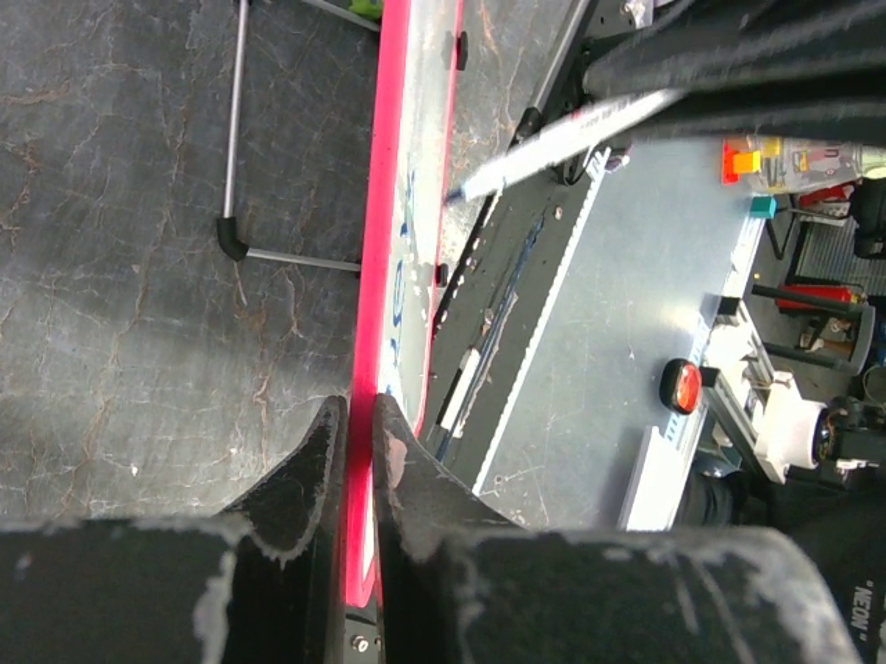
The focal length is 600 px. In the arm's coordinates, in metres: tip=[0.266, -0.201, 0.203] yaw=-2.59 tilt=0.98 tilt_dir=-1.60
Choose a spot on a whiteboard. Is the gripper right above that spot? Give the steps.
Whiteboard: at (384, 208)
Spot straight below the gripper: (114, 338)
Error right in the picture ~ 0.003 m
Error up in the picture ~ 0.049 m
Picture right, in the arm's axes = (cos(yaw), sin(yaw)) = (cos(-2.59), sin(-2.59)) = (-0.852, -0.524)
Picture up, in the arm's axes = (-sin(yaw), cos(yaw)) = (0.524, -0.852)
Move = error right * picture right + error up * picture up = 0.003 * (-0.852, -0.524) + 0.049 * (0.524, -0.852) = (0.023, -0.043) m
New position = tip + move = (0.266, -0.201) + (0.023, -0.043) = (0.289, -0.244) m
Distance to move = sqrt(0.023**2 + (-0.043)**2) = 0.049 m
Lined up (within 0.02 m)? 0.049 >= 0.02, so no
